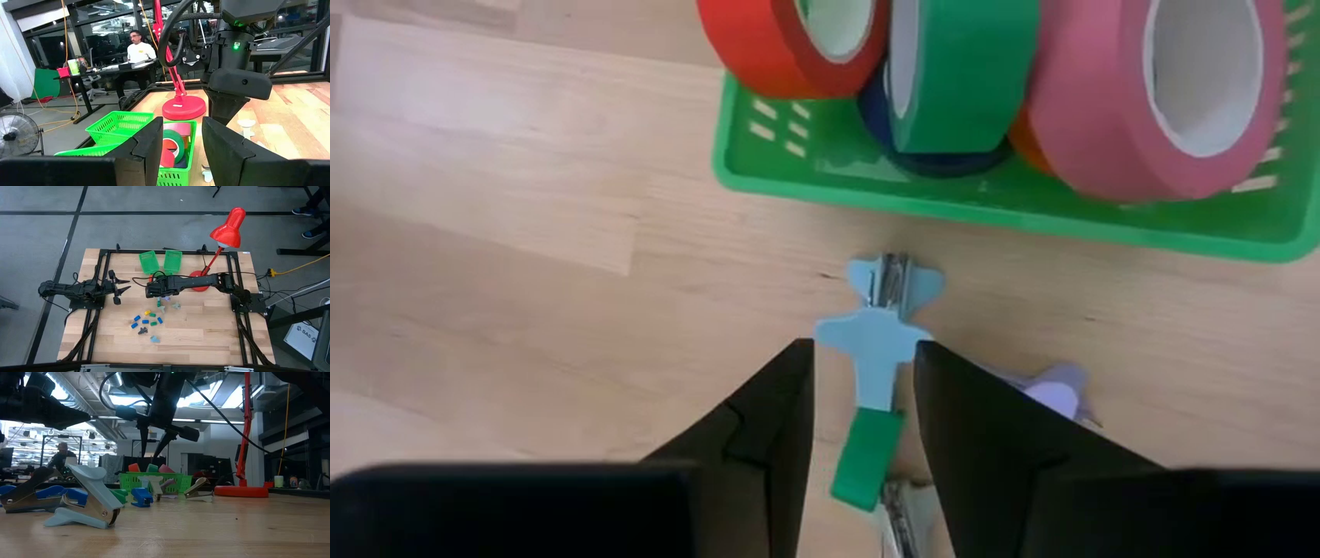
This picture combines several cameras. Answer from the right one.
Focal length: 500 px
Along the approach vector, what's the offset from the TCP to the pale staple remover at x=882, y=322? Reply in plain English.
Measured along the approach axis, the fingertips are short of the pale staple remover at x=882, y=322 by 4 cm.
